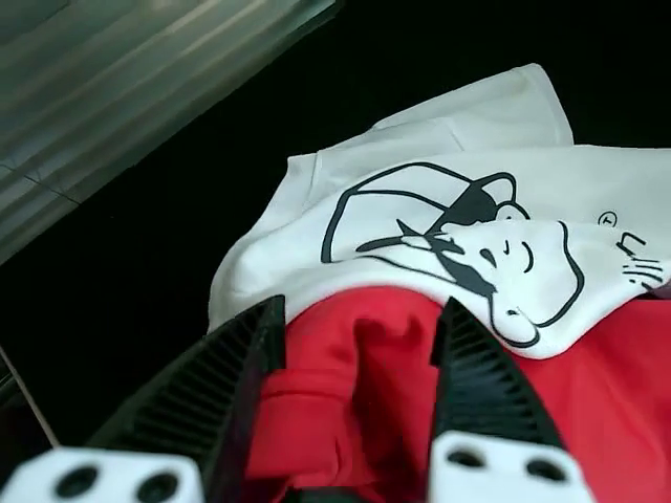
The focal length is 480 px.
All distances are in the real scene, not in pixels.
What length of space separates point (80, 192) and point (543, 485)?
391mm

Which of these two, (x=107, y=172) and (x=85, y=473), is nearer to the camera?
(x=85, y=473)

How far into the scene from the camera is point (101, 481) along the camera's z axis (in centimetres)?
7.0

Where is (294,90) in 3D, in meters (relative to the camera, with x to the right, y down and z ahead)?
(-0.023, -0.122, 0.379)

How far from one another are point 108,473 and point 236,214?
10.73 inches

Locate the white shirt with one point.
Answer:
(461, 126)

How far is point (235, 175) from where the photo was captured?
352 millimetres

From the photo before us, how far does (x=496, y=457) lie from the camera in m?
0.08

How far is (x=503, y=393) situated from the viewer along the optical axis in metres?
0.09

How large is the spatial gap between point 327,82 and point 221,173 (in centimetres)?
11.1

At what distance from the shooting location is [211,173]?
356mm

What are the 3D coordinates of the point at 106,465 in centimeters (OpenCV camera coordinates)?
(-3.3, 3.4, 7.2)

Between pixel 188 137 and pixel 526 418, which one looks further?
pixel 188 137

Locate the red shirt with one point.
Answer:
[608,410]

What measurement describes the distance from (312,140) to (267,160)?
3.7 cm

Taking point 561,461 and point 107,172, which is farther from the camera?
point 107,172

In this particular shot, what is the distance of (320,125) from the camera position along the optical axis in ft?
1.18

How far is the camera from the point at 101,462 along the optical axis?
2.88 inches

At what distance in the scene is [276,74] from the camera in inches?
15.29
